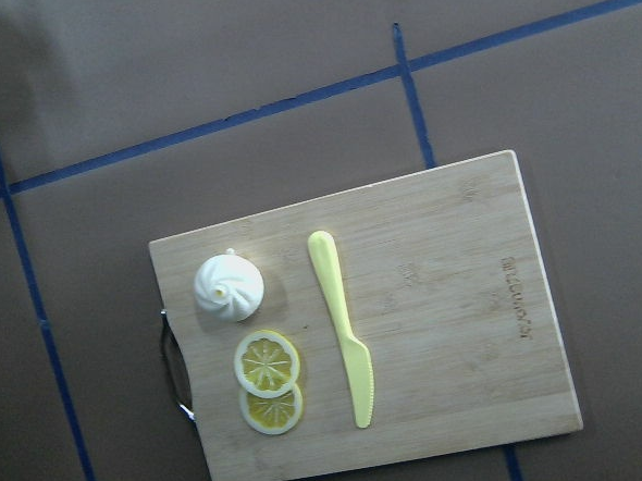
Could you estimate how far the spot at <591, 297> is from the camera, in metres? 0.421 metres
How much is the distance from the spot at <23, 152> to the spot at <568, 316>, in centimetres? 52.5 centimetres
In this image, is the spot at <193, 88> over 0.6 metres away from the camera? No
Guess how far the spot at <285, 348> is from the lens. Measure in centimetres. 44.4 centimetres
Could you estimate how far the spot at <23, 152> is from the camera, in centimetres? 49.4 centimetres
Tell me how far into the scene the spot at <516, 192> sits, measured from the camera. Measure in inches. 16.2 inches
